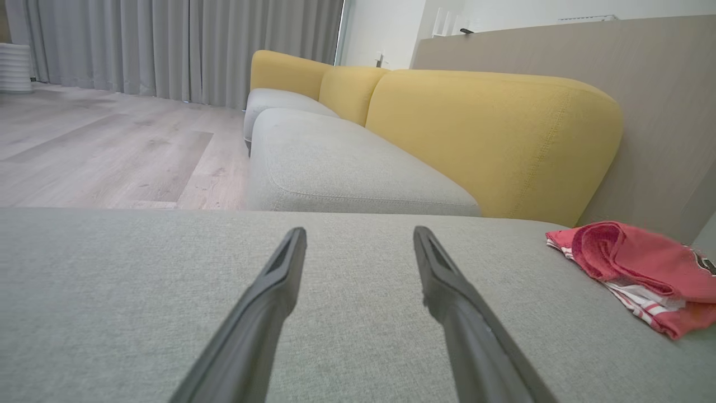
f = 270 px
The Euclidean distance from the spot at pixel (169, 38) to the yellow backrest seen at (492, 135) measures 332.7cm.
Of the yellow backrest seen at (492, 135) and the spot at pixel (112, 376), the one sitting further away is the yellow backrest seen at (492, 135).
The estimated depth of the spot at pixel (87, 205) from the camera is 89.4cm.
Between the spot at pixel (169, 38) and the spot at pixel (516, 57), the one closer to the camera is the spot at pixel (516, 57).
